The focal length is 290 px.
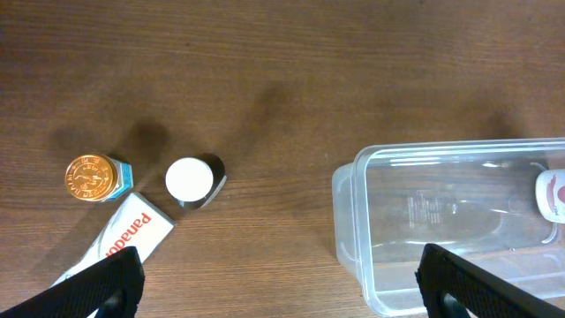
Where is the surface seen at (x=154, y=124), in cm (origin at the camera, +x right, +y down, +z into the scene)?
(-13.6, -3.7, 30.1)

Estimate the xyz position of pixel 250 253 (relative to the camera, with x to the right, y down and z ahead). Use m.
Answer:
(-0.035, 0.099, 0.301)

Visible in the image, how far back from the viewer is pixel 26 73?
0.29 meters

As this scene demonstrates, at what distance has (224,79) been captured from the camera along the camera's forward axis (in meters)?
0.32

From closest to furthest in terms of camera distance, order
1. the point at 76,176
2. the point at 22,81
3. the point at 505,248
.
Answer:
the point at 76,176, the point at 22,81, the point at 505,248

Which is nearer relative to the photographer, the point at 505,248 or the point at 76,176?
the point at 76,176

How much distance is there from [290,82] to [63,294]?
0.30 meters

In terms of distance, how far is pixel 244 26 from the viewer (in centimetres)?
32.9

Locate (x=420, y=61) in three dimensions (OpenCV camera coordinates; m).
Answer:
(0.172, -0.123, 0.357)

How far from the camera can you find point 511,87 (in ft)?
1.23

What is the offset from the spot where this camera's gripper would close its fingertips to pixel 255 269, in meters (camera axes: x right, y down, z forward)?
(-0.028, 0.082, 0.205)

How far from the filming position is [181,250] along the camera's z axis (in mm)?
291

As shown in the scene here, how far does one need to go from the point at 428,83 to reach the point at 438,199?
0.469 feet

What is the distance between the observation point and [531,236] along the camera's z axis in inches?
13.91

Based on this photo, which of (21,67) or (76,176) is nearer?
(76,176)

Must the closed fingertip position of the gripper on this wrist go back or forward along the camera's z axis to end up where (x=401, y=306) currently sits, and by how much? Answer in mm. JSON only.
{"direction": "forward", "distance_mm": 131}

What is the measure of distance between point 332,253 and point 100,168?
241 mm

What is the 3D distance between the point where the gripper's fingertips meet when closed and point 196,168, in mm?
119

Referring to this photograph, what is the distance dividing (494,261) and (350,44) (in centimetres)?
31.4

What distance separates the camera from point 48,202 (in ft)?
0.91

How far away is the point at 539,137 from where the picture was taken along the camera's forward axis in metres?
0.37

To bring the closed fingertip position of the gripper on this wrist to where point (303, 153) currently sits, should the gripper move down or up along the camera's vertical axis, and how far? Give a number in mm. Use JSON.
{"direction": "up", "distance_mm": 41}

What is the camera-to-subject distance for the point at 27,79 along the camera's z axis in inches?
11.33

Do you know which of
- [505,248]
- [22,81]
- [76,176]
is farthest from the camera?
[505,248]

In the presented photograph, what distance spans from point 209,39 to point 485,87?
350 mm

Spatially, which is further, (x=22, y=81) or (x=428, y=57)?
(x=428, y=57)

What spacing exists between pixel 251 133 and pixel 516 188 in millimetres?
337
